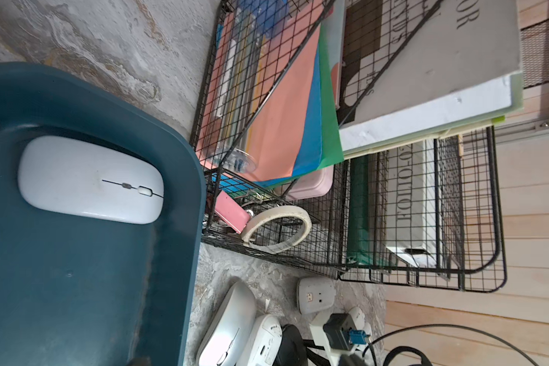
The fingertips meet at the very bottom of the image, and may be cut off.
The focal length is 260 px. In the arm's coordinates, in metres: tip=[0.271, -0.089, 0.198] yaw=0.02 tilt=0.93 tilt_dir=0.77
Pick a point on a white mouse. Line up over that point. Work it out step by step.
White mouse: at (79, 178)
Spot straight below the gripper: (98, 299)
Error right in the picture ≈ -0.025 m
Error up in the picture ≈ 0.093 m
Picture right, in the arm's axes = (cos(yaw), sin(yaw)) = (cos(0.02), sin(0.02)) = (1.000, 0.020)
Picture up, in the arm's axes = (-sin(yaw), cos(yaw)) = (-0.020, 1.000)
Move = error right * picture right + error up * picture up = -0.025 * (1.000, 0.020) + 0.093 * (-0.020, 1.000) = (-0.027, 0.092) m
Target = tip + move = (0.271, -0.089) + (-0.027, 0.092) = (0.244, 0.003) m
Length of the move = sqrt((-0.027)^2 + 0.092^2) = 0.096 m
Already lined up (within 0.02 m)? 0.096 >= 0.02, so no
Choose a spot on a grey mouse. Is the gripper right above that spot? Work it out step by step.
Grey mouse: at (229, 332)
Spot straight below the gripper: (98, 299)
Error right in the picture ≈ 0.135 m
Error up in the picture ≈ -0.050 m
Picture right, in the arm's axes = (cos(yaw), sin(yaw)) = (cos(0.02), sin(0.02)) = (1.000, 0.020)
Picture up, in the arm's axes = (-sin(yaw), cos(yaw)) = (-0.020, 1.000)
Move = error right * picture right + error up * picture up = 0.135 * (1.000, 0.020) + (-0.050) * (-0.020, 1.000) = (0.136, -0.047) m
Target = tip + move = (0.271, -0.089) + (0.136, -0.047) = (0.407, -0.136) m
Length of the move = sqrt(0.136^2 + (-0.047)^2) = 0.144 m
Lined up (within 0.02 m)? 0.144 >= 0.02, so no
